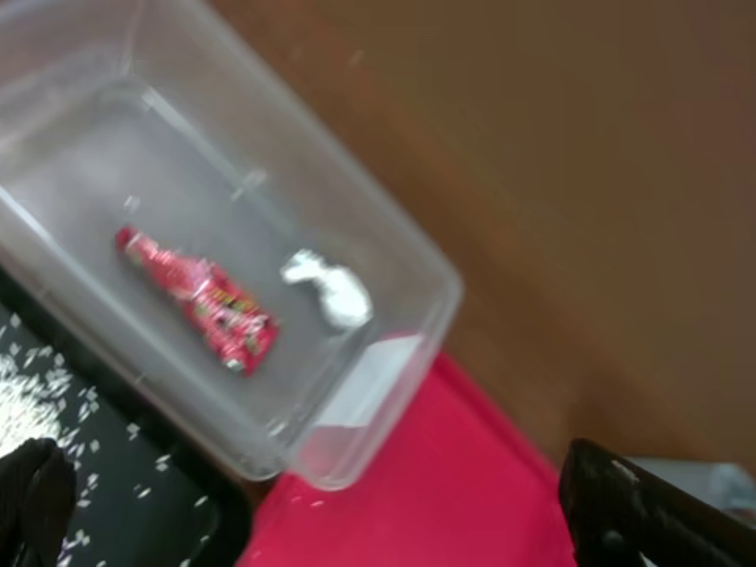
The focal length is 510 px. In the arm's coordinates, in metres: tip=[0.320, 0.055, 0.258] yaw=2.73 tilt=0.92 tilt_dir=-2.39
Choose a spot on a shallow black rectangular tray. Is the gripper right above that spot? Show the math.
Shallow black rectangular tray: pixel (175, 528)
Going straight down, the gripper lands at: (114, 469)
Error right in the image ≈ 0.042 m
Error up in the image ≈ -0.035 m
Image right, in the arm's axes = (cos(yaw), sin(yaw)) = (cos(2.73), sin(2.73)) = (-0.916, 0.400)
Image up, in the arm's axes = (-sin(yaw), cos(yaw)) = (-0.400, -0.916)
Move = error right · image right + error up · image up = 0.042 · (-0.916, 0.400) + (-0.035) · (-0.400, -0.916) = (-0.024, 0.049) m
Target = tip + move = (0.320, 0.055) + (-0.024, 0.049) = (0.296, 0.104) m
Distance to move = √((-0.024)² + 0.049²) = 0.055 m
Lined up (within 0.02 m)? 0.055 ≥ 0.02, so no
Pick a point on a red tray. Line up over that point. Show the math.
Red tray: pixel (451, 503)
Going straight down, the gripper lands at: (114, 469)
Error right in the image ≈ 0.274 m
Error up in the image ≈ -0.023 m
Image right, in the arm's axes = (cos(yaw), sin(yaw)) = (cos(2.73), sin(2.73)) = (-0.916, 0.400)
Image up, in the arm's axes = (-sin(yaw), cos(yaw)) = (-0.400, -0.916)
Move = error right · image right + error up · image up = 0.274 · (-0.916, 0.400) + (-0.023) · (-0.400, -0.916) = (-0.242, 0.131) m
Target = tip + move = (0.320, 0.055) + (-0.242, 0.131) = (0.078, 0.186) m
Distance to move = √((-0.242)² + 0.131²) = 0.275 m
Already lined up (within 0.02 m)? 0.275 ≥ 0.02, so no
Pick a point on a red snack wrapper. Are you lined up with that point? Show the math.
Red snack wrapper: pixel (238, 328)
Going straight down, the gripper lands at: (114, 469)
Error right in the image ≈ 0.071 m
Error up in the image ≈ 0.099 m
Image right, in the arm's axes = (cos(yaw), sin(yaw)) = (cos(2.73), sin(2.73)) = (-0.916, 0.400)
Image up, in the arm's axes = (-sin(yaw), cos(yaw)) = (-0.400, -0.916)
Move = error right · image right + error up · image up = 0.071 · (-0.916, 0.400) + 0.099 · (-0.400, -0.916) = (-0.105, -0.062) m
Target = tip + move = (0.320, 0.055) + (-0.105, -0.062) = (0.215, -0.007) m
Distance to move = √((-0.105)² + (-0.062)²) = 0.122 m
Lined up (within 0.02 m)? 0.122 ≥ 0.02, so no
